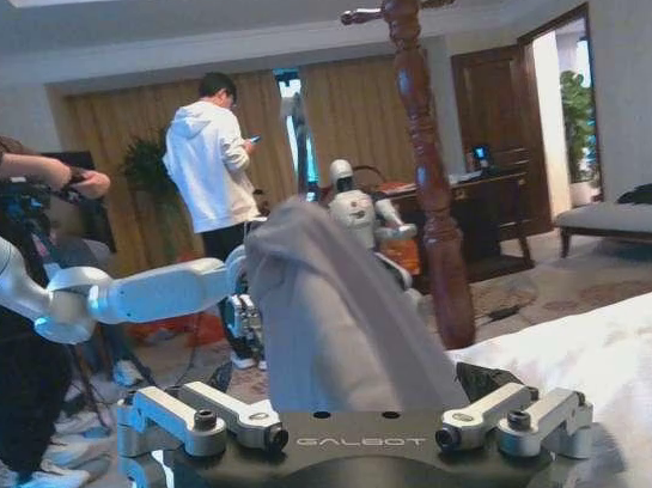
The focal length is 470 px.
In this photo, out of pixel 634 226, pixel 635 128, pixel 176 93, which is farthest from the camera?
pixel 176 93

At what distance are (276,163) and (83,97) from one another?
2019mm

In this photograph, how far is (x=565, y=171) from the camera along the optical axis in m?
5.14

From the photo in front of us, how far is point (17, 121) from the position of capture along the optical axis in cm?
391.0

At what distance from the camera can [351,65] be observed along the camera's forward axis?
540.0 centimetres

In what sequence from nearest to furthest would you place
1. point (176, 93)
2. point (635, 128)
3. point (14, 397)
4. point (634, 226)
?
1. point (14, 397)
2. point (634, 226)
3. point (635, 128)
4. point (176, 93)

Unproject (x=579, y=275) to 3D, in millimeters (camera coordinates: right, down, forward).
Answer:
(1843, 232, 3385)

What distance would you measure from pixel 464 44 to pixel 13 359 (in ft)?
15.76

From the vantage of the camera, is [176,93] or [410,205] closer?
[410,205]

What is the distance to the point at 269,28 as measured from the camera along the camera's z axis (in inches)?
173.93

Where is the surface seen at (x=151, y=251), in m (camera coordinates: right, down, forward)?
(-1.763, 0.081, 4.699)

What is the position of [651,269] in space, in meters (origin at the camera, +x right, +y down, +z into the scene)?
(2.247, 0.179, 3.211)

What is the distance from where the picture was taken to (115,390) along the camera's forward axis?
277.1 centimetres

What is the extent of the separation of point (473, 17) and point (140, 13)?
3.25 meters

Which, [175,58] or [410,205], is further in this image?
[175,58]

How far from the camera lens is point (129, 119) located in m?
4.74

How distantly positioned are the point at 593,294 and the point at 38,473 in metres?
3.10

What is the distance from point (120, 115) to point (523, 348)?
15.694 ft

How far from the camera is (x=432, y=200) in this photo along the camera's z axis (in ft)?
3.58

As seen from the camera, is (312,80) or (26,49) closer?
(26,49)

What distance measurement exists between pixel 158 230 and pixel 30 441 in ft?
10.39

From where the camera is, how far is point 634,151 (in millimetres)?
3949

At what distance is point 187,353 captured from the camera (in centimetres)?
325.5
